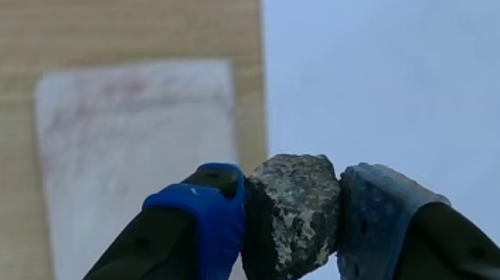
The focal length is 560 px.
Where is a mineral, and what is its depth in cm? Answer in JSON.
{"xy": [292, 215], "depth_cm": 13.3}
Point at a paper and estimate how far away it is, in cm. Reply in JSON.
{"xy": [451, 45], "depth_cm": 19.0}
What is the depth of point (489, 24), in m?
0.190
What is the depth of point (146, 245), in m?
0.105
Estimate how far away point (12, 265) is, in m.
0.191
